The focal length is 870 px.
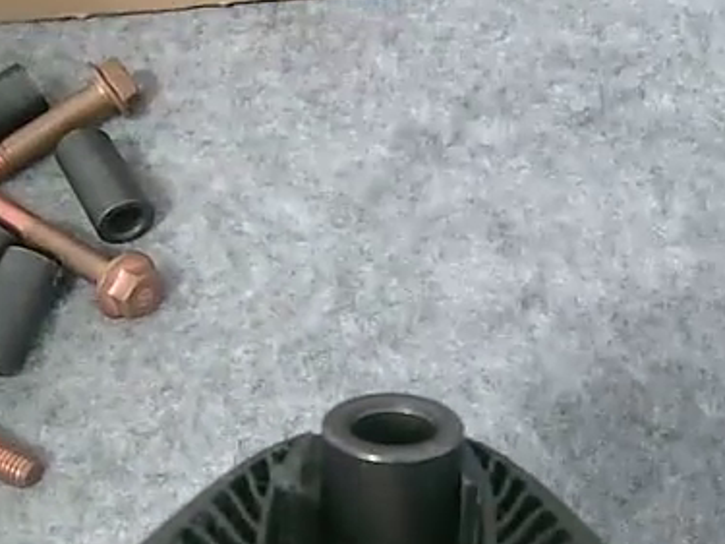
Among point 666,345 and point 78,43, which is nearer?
point 666,345

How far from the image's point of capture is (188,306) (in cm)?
26.5

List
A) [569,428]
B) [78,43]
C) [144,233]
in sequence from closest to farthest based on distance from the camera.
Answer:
1. [569,428]
2. [144,233]
3. [78,43]

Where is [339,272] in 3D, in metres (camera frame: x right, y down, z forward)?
(-0.007, 0.000, 0.263)

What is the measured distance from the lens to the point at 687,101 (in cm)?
27.4

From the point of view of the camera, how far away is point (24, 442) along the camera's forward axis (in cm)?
25.2

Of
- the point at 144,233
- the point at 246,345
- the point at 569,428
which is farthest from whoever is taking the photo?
the point at 144,233

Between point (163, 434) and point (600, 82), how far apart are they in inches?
6.86

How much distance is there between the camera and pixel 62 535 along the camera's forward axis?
0.780 feet

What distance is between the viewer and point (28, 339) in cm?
26.0

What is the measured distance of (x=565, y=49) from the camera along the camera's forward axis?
0.290 meters

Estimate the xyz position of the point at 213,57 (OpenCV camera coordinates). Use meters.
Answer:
(-0.051, -0.073, 0.310)

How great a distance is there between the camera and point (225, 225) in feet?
0.907

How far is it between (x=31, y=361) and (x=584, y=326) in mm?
161

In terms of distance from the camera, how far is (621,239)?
25.4 centimetres

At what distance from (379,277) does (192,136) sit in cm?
8.4

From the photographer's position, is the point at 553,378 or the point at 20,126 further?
the point at 20,126

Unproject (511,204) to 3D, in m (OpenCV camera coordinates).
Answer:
(0.046, -0.021, 0.265)

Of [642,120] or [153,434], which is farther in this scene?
[642,120]

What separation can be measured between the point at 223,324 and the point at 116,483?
53mm

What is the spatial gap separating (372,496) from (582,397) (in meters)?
0.132

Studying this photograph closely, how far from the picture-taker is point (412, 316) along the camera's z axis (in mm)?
253

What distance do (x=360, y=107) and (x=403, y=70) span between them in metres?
0.020
